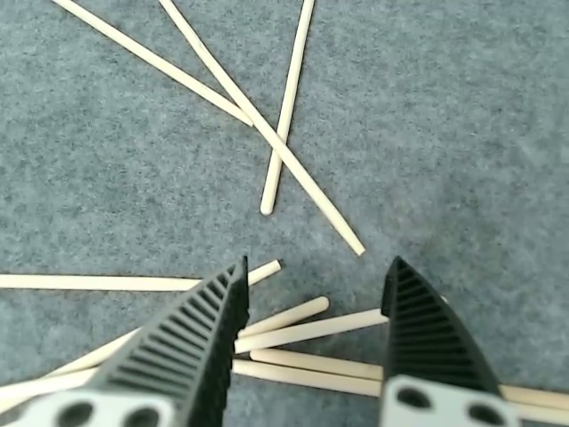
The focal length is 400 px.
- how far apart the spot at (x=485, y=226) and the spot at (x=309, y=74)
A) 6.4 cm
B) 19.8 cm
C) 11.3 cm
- C
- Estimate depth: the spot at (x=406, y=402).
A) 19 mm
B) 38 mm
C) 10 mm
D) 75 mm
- D
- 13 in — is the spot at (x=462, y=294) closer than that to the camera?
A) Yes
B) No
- A
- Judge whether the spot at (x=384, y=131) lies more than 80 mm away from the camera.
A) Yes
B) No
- A
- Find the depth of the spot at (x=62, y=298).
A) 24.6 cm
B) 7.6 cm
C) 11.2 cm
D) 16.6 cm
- D
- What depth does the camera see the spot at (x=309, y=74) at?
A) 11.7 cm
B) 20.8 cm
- B
